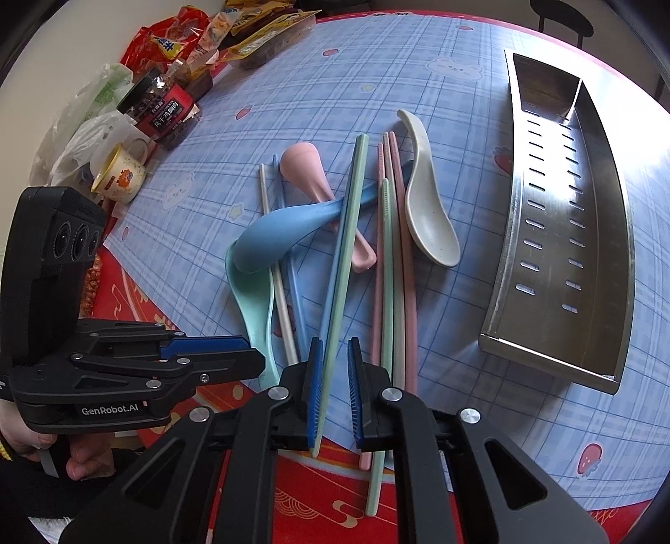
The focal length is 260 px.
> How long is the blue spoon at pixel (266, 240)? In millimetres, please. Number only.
75
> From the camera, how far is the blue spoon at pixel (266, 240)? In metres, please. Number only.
0.165
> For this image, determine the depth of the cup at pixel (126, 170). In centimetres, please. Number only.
29.5
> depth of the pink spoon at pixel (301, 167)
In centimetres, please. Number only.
18.8
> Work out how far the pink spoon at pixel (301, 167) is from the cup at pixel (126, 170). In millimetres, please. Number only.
347
